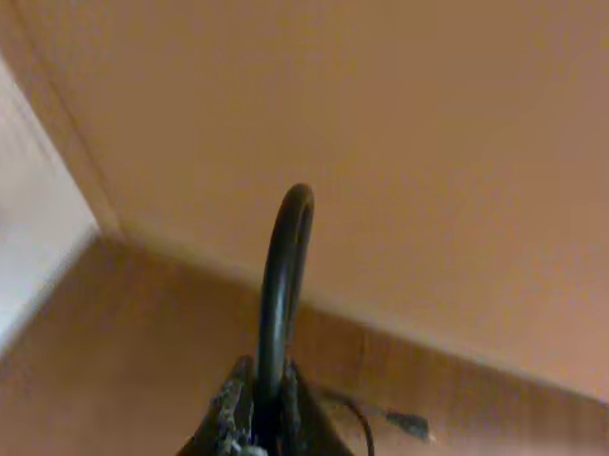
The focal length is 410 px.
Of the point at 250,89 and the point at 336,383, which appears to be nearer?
the point at 250,89

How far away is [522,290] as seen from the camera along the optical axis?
1.294 feet

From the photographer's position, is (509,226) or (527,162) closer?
(527,162)

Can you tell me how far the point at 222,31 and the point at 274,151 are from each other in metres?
0.107

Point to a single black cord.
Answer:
(282,279)

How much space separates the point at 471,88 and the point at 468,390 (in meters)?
0.384

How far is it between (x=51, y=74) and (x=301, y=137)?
0.252 m

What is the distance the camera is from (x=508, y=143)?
0.905ft

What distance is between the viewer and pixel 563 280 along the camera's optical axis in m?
0.365

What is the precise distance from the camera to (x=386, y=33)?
9.53 inches

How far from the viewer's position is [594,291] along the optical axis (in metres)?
0.364

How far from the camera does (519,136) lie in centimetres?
26.9

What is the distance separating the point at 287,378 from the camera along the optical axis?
79 millimetres

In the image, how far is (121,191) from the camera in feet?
1.635

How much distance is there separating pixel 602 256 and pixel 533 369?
0.224 m

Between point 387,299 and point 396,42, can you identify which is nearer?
point 396,42

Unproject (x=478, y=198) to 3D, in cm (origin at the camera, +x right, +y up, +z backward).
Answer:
(13.1, 2.3, -32.2)

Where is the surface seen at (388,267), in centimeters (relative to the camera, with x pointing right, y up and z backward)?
(8.6, -4.1, -43.5)
